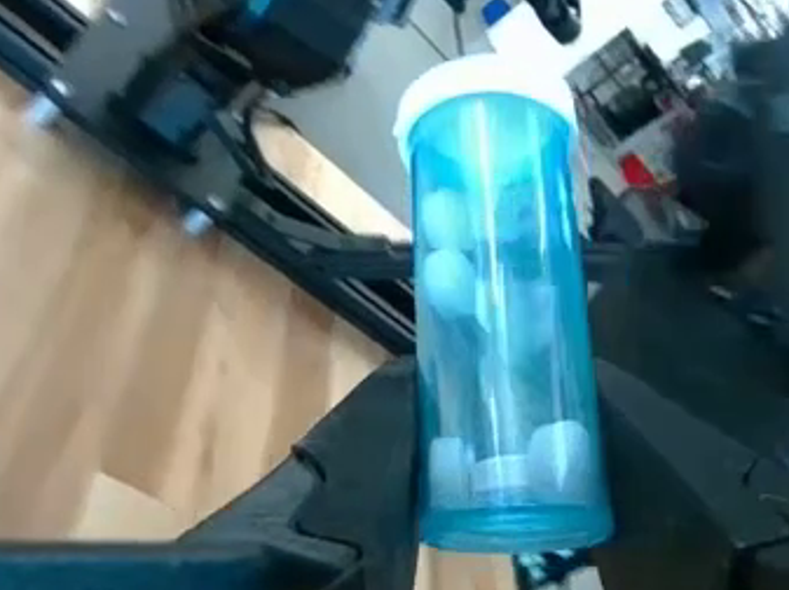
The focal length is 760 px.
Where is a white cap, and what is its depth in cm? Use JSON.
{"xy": [476, 73], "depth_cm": 10.8}
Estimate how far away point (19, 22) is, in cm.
44.2
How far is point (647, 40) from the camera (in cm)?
413.4
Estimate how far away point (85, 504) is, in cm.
31.5
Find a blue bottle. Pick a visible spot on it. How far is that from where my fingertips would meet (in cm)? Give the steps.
Where the fingertips would meet: at (513, 396), depth ≈ 11.0 cm
Blue bottle: at (513, 490), depth ≈ 8.4 cm
Ahead = object depth − fingertip depth = 8.4 − 11.0 = -2.6 cm
Right of the fingertips ≈ -0.2 cm
Down from the fingertips ≈ 0.6 cm
Distance = √(ahead² + right² + down²) = √((-2.6)² + (-0.2)² + 0.6²) = 2.7 cm
